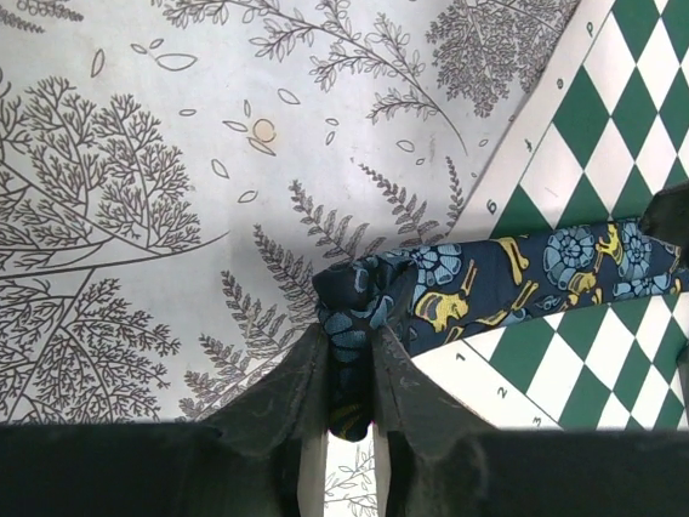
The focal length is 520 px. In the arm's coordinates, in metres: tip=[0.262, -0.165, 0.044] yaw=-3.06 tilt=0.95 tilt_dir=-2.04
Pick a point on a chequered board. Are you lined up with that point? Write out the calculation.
Chequered board: at (645, 112)
Where the gripper would land, going straight down: (289, 315)
Gap right in the image ~ 0.227 m
Gap up in the image ~ 0.093 m
Image right, in the arm's axes = (cos(yaw), sin(yaw)) = (cos(-3.06), sin(-3.06)) = (-0.997, -0.082)
Image up, in the arm's axes = (-sin(yaw), cos(yaw)) = (0.082, -0.997)
Move = gap right * image right + gap up * image up = 0.227 * (-0.997, -0.082) + 0.093 * (0.082, -0.997) = (-0.219, -0.111) m
Goal = tip + move = (0.262, -0.165) + (-0.219, -0.111) = (0.043, -0.276) m
Length of the move = sqrt((-0.219)**2 + (-0.111)**2) = 0.246 m
Lined up (within 0.02 m)? 0.246 >= 0.02, so no
